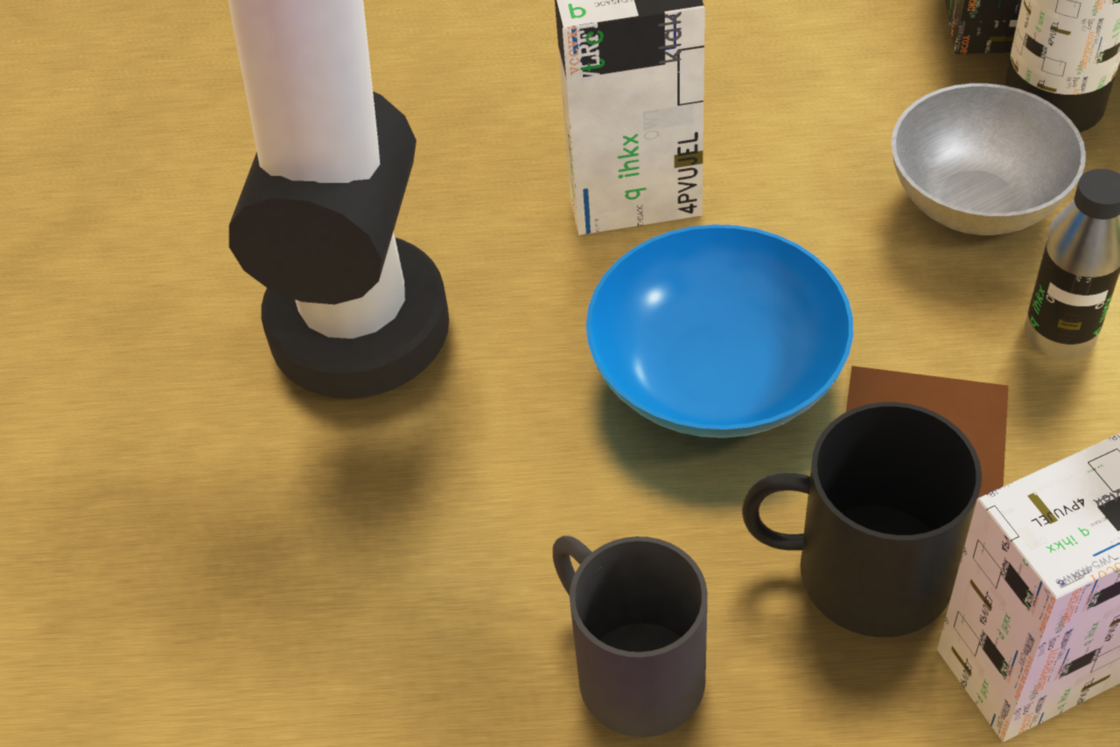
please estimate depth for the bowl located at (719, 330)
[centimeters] About 106.2 centimetres
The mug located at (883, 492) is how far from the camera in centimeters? About 95.7 centimetres
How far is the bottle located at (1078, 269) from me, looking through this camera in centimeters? About 96.9 centimetres
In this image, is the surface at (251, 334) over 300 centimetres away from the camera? No
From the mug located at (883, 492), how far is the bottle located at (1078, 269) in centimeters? About 18.4 centimetres
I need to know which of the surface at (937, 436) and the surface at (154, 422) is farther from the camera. The surface at (154, 422)
